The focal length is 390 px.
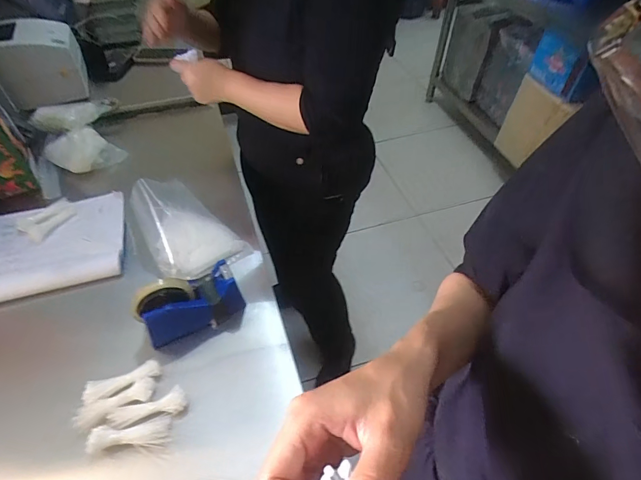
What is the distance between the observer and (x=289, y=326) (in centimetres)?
128.1

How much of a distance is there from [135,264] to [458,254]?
51.91 inches

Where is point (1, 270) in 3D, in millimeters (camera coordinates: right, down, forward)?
(-582, 57, 680)

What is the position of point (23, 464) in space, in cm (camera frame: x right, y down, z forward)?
(-73.3, 55.4, 92.7)

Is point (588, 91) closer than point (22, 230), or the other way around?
point (22, 230)

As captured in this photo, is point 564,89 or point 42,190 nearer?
point 42,190

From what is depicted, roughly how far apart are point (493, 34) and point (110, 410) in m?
1.818

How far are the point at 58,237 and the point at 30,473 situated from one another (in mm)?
635

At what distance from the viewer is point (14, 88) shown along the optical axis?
3.140 ft

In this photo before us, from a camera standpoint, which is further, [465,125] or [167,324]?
[465,125]

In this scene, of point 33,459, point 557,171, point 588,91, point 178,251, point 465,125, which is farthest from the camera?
point 465,125

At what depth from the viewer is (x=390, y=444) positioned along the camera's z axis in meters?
0.189

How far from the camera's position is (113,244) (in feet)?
2.353

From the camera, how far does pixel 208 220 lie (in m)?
0.728

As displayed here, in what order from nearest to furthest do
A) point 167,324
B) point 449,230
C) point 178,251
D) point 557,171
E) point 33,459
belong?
point 557,171
point 167,324
point 178,251
point 33,459
point 449,230

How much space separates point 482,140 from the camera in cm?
222.3

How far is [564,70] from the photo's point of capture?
1412 mm

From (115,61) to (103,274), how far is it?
872 mm

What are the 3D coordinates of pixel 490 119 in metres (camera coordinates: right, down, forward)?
(0.872, -0.624, 2.058)

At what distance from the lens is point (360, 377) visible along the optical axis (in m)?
0.223

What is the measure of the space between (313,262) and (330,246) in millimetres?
76

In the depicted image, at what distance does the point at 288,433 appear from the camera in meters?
0.200

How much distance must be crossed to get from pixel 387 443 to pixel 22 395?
1168 millimetres
